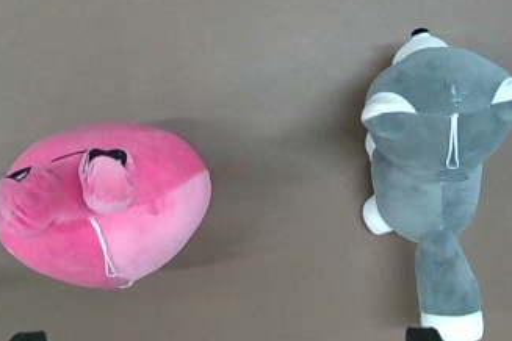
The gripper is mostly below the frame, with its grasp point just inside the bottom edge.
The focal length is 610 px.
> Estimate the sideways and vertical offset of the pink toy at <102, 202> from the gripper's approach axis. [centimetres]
Go 10.5 cm left and 3.1 cm down.
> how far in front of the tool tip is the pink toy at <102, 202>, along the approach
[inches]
Approx. 10.6 in.
